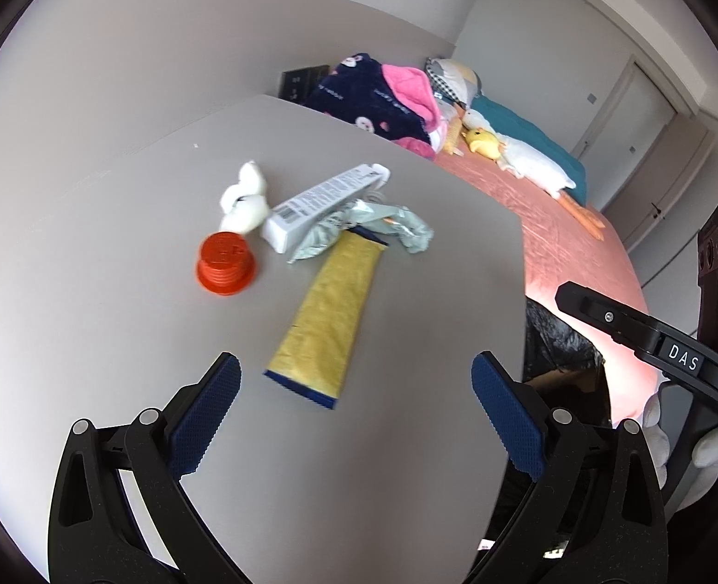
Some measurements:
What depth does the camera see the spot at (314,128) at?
364 millimeters.

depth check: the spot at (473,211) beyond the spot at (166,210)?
Yes.

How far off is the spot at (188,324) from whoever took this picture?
171 millimeters.

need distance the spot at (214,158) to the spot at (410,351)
290 millimeters.

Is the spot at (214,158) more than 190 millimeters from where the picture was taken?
Yes.

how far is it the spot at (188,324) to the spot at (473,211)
354 millimeters.

